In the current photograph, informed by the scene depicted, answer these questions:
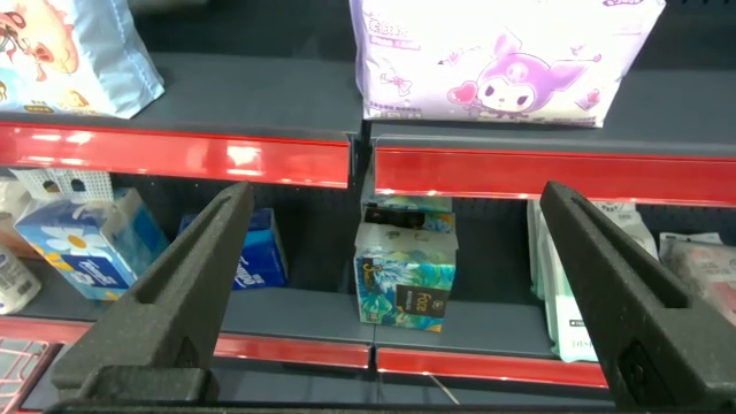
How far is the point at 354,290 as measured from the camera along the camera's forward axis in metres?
0.683

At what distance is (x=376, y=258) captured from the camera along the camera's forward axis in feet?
1.614

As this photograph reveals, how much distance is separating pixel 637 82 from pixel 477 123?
17.3 cm

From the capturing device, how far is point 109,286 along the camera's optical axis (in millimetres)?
644

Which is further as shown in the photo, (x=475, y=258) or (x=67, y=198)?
(x=475, y=258)

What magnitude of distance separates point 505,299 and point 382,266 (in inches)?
11.37

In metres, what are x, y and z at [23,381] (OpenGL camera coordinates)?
(-0.910, -0.468, -1.005)

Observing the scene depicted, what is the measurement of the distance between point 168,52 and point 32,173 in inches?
12.35

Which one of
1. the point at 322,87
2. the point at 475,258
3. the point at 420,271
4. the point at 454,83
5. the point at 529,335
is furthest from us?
the point at 475,258

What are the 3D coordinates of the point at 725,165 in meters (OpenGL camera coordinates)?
(0.279, 0.032, -0.284)

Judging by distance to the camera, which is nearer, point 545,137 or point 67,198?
point 545,137

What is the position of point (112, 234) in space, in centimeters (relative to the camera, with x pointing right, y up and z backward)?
(-37.7, -4.1, -56.1)

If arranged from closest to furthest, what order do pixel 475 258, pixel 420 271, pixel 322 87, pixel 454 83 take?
pixel 454 83
pixel 322 87
pixel 420 271
pixel 475 258

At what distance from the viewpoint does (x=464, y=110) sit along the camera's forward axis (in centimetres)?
30.2

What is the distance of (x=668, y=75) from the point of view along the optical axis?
0.356 meters

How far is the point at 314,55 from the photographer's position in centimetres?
41.2

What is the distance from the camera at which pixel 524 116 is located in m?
0.300

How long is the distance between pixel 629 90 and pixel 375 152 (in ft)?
0.807

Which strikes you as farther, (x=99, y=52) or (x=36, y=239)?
(x=36, y=239)

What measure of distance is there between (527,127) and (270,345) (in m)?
0.531

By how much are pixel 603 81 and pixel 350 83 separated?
21.6 cm

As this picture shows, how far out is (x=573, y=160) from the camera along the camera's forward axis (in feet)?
0.975

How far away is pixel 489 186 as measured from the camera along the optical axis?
313mm
